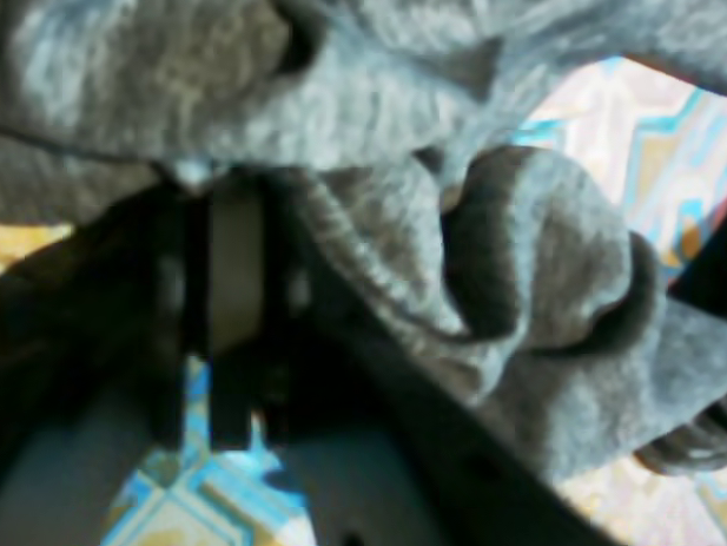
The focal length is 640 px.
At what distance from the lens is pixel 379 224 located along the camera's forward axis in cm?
11.1

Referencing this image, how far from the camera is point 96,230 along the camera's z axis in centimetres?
8.8

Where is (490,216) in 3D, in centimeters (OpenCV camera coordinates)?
(2.3, -1.1, 12.9)

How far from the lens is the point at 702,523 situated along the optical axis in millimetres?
256

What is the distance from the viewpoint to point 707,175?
19.3 cm

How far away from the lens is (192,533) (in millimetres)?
120

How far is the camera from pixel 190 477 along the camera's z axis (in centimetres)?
11.6

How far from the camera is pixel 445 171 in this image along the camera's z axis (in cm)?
12.1

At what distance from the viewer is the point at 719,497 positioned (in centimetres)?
25.8

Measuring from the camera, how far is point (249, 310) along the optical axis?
0.092 m
